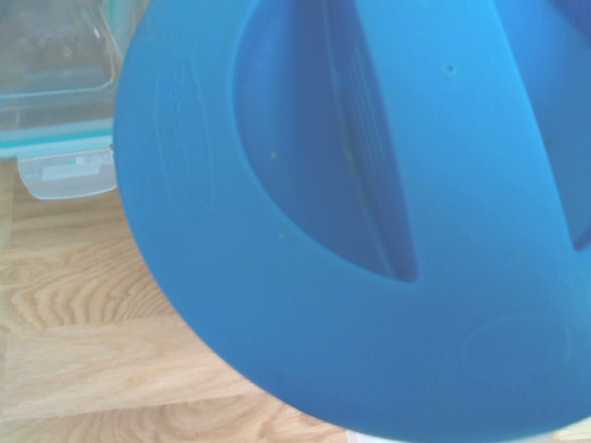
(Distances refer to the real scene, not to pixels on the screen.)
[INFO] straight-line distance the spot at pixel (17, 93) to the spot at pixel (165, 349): 16.6 centimetres
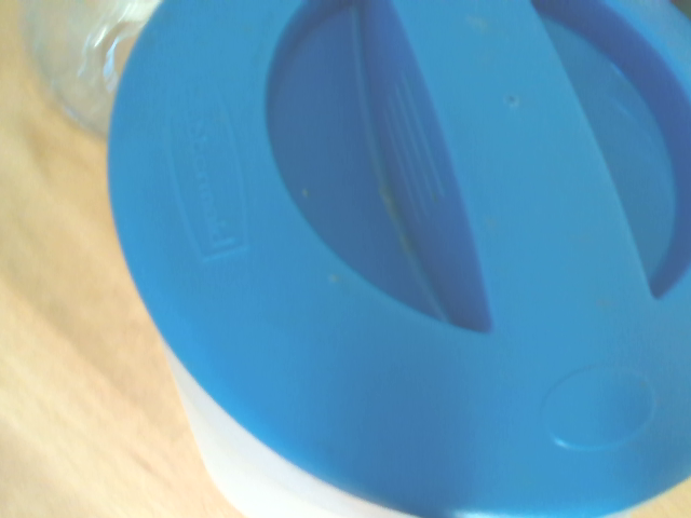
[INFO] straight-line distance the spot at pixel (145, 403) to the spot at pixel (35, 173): 14.4 centimetres
